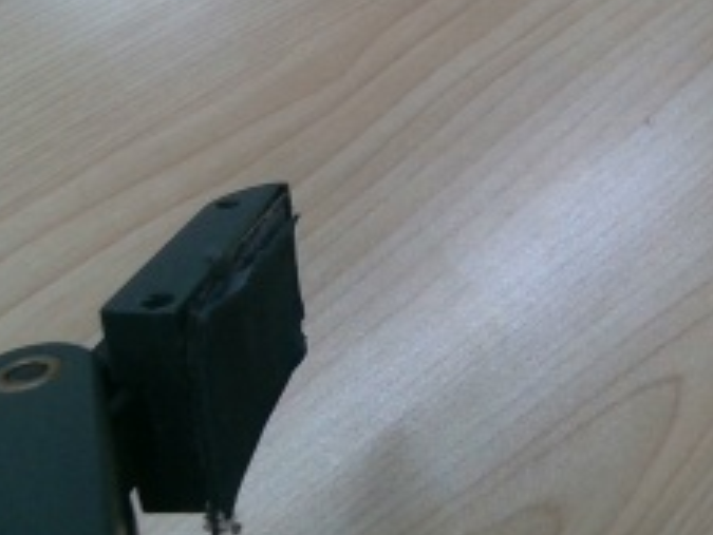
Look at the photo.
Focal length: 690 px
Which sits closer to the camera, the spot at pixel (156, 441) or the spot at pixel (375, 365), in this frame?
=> the spot at pixel (156, 441)
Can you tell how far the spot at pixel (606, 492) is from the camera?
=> 139 mm
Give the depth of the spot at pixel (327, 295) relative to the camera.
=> 168 mm
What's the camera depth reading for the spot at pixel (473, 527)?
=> 141 mm
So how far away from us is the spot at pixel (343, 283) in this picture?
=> 169 mm
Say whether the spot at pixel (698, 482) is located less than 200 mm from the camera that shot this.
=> yes
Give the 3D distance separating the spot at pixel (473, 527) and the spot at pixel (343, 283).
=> 63 mm
